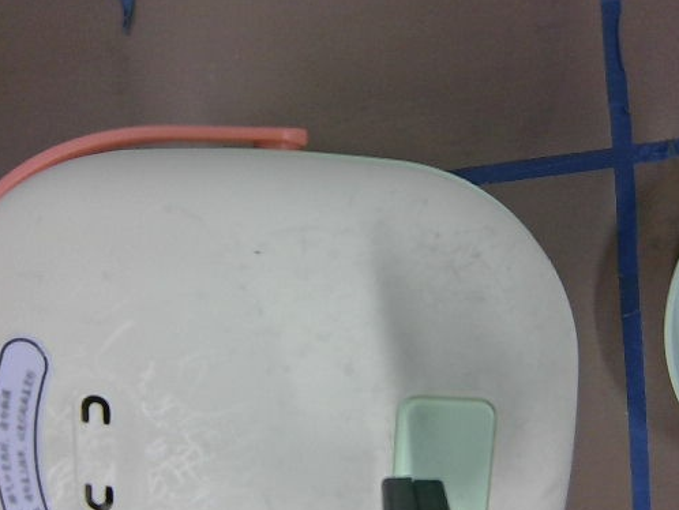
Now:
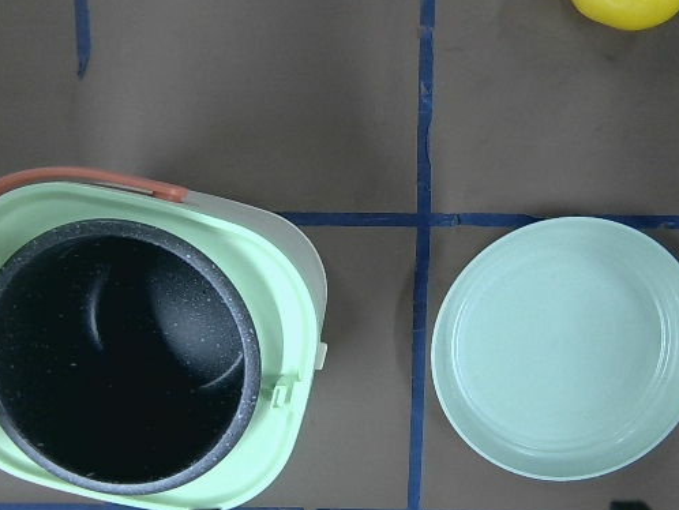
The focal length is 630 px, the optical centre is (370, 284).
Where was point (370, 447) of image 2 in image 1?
[576, 484]
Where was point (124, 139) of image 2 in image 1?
[196, 107]
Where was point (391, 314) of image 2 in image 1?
[589, 296]
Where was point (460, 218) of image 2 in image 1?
[676, 146]
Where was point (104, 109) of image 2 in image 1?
[164, 70]
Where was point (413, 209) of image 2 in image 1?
[607, 143]
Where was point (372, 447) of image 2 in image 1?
[580, 483]
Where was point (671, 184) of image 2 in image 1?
out of view
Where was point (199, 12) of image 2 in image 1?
out of view
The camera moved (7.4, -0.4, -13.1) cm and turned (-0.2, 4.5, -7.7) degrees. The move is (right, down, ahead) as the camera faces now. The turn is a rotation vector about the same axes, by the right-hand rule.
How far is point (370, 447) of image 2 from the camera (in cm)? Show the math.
In image 1: (576, 484)
Lens distortion: small
Without the rotation = (576, 484) rotated by (0.2, -4.5, 7.7) degrees = (495, 499)
Shift in x = 495 - 370 = 125 px
Pixels from centre = 495 - 370 = 125 px
Depth = (focal length · move right - pixels from centre · move ahead) / shift = (630 · 7.4 - 125 · (-13.1)) / 125 = (4662 - (-1637.5)) / 125 = 6299.5 / 125 = 50.4 cm
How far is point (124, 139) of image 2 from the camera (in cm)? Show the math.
In image 1: (196, 107)
Lens distortion: small
Without the rotation = (196, 107) rotated by (0.2, -4.5, 7.7) degrees = (168, 75)
Shift in y = 75 - 139 = -64 px
Pixels from centre = 75 - 284 = -209 px
Depth = (focal length · move down - pixels from centre · move ahead) / shift = (630 · (-0.4) - (-209) · (-13.1)) / (-64) = (-252 - 2737.9) / (-64) = -2989.9 / (-64) = 46.7 cm
